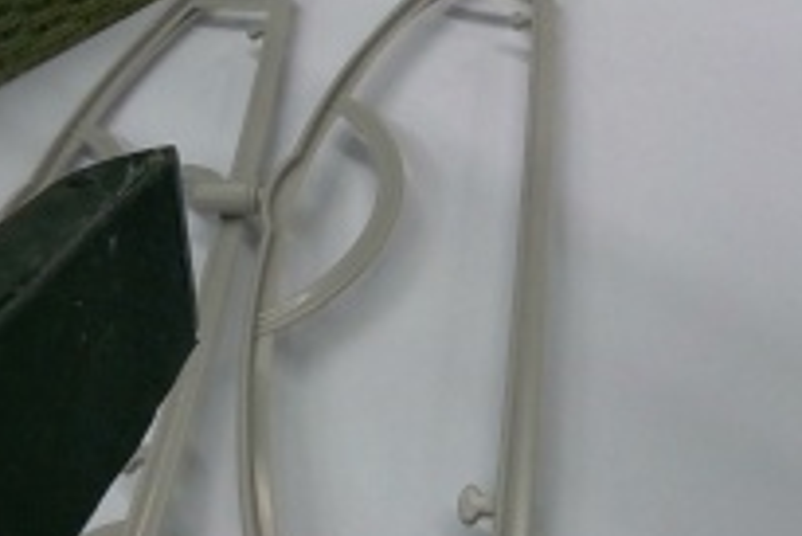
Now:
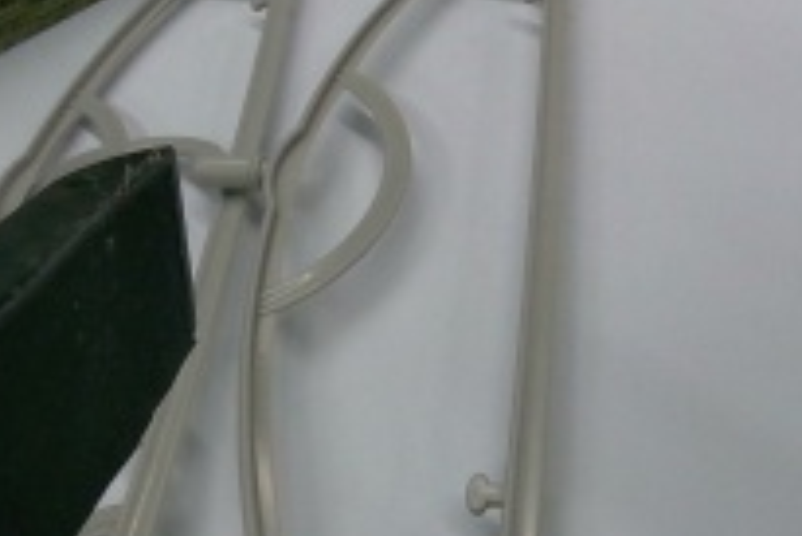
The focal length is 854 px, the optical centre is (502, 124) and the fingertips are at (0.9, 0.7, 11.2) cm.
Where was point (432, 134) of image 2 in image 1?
[424, 158]
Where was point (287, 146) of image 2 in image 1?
[284, 171]
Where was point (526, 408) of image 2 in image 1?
[516, 421]
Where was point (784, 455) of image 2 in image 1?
[772, 462]
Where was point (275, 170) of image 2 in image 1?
[272, 194]
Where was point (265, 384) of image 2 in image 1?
[263, 403]
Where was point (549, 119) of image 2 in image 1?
[538, 141]
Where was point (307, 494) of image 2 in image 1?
[304, 509]
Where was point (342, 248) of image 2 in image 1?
[337, 269]
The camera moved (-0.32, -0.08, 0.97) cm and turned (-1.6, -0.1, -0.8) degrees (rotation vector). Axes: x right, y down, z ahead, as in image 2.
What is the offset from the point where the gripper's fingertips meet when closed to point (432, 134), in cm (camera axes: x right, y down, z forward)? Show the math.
Match in image 1: (424, 158)
Lens distortion: small
Without the rotation = (424, 158) rotated by (1.6, 0.1, 0.8) degrees = (425, 133)
Shift in x = 425 - 432 = -7 px, too small to triangulate
Depth ≈ 34.7 cm
Right of the camera = (x - centre x) * depth / focal length = (432 - 502) * 34.7 / 854 = -2.8 cm
Down from the camera = (y - centre y) * depth / focal length = (134 - 124) * 34.7 / 854 = 0.4 cm
Offset = (right, down, depth) - fingertips = (-2.8, 0.4, 34.7) - (0.9, 0.7, 11.2) = (-3.7, -0.3, 23.5) cm
If I closed now, would that point be between the fingertips? no
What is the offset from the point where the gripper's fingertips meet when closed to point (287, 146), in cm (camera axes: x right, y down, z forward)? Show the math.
Match in image 1: (284, 171)
Lens distortion: small
Without the rotation = (284, 171) rotated by (1.6, 0.1, 0.8) degrees = (285, 144)
Shift in x = 285 - 287 = -2 px, too small to triangulate
Depth ≈ 32.8 cm
Right of the camera = (x - centre x) * depth / focal length = (287 - 502) * 32.8 / 854 = -8.3 cm
Down from the camera = (y - centre y) * depth / focal length = (146 - 124) * 32.8 / 854 = 0.8 cm
Offset = (right, down, depth) - fingertips = (-8.3, 0.8, 32.8) - (0.9, 0.7, 11.2) = (-9.2, 0.1, 21.6) cm
If I closed now, would that point be between the fingertips? no
